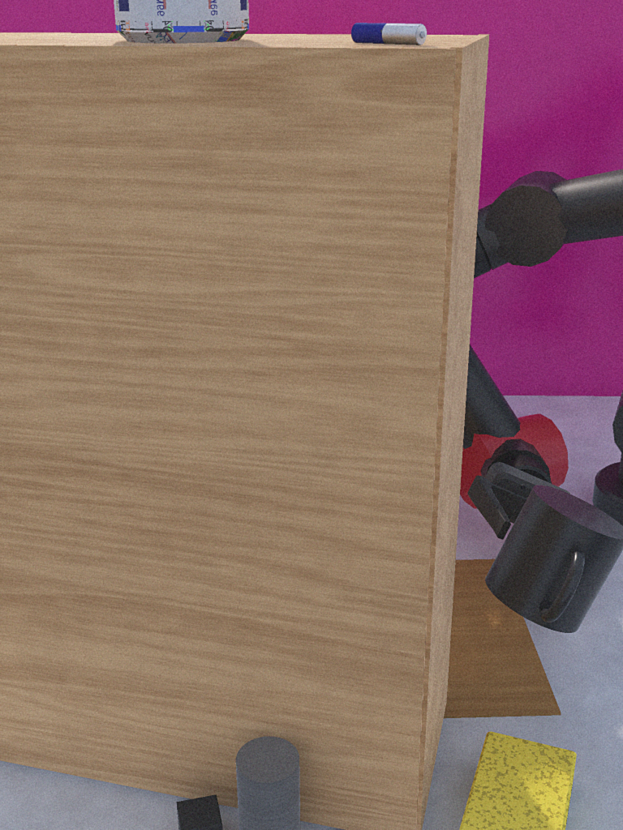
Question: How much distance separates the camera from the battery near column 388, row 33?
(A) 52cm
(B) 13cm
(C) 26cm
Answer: A

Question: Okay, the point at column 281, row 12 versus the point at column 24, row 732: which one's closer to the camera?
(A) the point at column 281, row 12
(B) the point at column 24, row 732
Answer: B

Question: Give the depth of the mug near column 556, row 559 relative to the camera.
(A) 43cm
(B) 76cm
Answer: B

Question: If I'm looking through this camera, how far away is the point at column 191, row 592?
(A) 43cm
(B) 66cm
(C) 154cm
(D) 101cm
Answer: B

